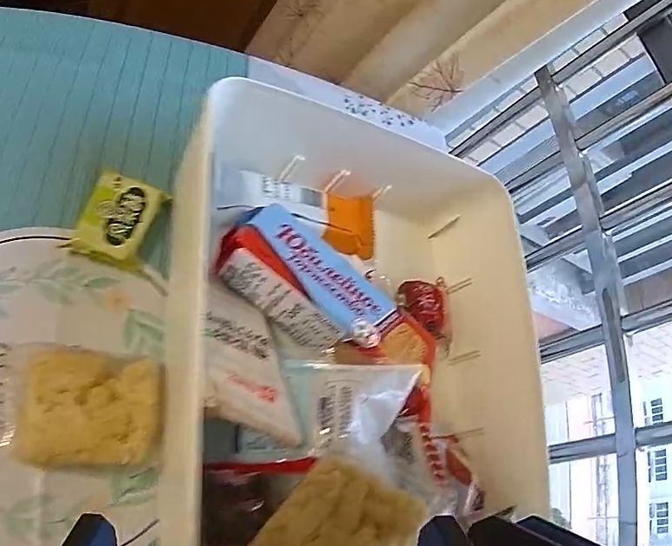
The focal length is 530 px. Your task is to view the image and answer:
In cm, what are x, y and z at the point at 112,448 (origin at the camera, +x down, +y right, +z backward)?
(8.6, -11.2, -24.1)

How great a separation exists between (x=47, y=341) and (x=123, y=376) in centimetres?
5.6

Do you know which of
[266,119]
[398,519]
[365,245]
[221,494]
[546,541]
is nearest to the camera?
[546,541]

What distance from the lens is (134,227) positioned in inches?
12.03

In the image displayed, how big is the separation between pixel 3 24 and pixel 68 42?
0.060 metres

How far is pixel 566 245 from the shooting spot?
0.590 m

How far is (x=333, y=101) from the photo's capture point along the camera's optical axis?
47.6 centimetres

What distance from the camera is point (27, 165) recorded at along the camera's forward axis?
0.993ft

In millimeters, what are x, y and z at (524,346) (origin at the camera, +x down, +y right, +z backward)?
(47, 135, -363)

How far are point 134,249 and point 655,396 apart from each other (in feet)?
1.568

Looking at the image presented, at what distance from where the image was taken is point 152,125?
1.196 feet

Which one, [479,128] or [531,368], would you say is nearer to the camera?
[531,368]

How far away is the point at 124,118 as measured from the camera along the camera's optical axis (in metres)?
0.355

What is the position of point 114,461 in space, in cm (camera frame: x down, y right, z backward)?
(9.3, -11.1, -24.1)

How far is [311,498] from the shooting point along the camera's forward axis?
217 millimetres

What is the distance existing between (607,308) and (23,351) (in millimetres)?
527

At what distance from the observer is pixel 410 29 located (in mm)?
484

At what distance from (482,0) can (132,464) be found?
1.507ft

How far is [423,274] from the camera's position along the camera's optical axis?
1.455 ft

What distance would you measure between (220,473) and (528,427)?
216 millimetres

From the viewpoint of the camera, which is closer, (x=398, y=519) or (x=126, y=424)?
(x=398, y=519)

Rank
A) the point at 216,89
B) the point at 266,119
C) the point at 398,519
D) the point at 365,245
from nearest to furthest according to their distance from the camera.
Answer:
the point at 398,519 → the point at 216,89 → the point at 266,119 → the point at 365,245
